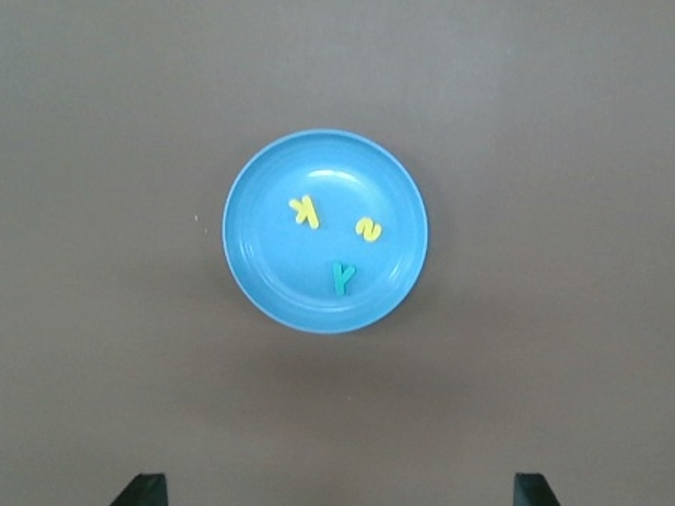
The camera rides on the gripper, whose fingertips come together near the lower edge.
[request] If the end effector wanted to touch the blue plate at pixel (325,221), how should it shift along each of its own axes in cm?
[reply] left: 4.4 centimetres; up: 6.8 centimetres; forward: 42.7 centimetres
